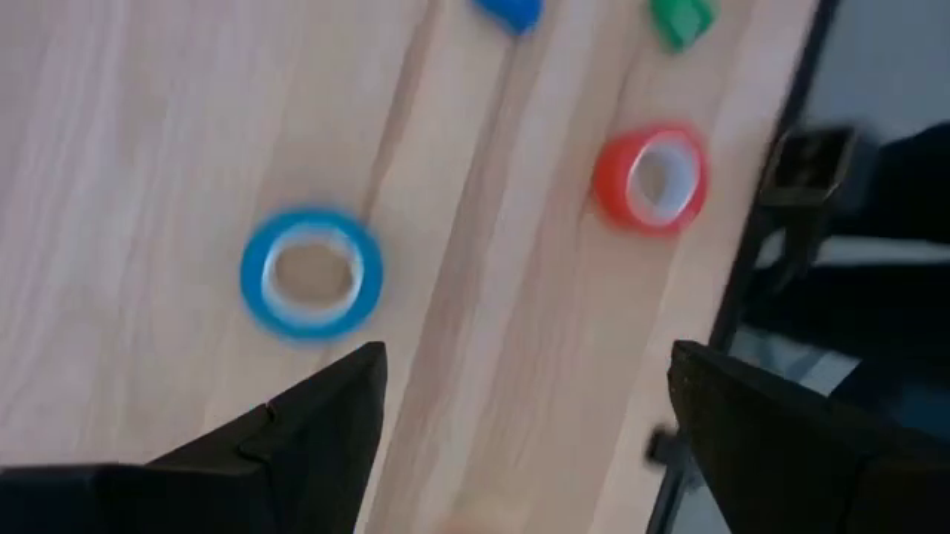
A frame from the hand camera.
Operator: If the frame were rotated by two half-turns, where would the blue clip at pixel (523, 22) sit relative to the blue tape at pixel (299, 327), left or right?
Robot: Right
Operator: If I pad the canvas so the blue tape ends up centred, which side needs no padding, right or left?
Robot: Right
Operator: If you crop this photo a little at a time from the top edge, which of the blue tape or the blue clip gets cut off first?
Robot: The blue clip
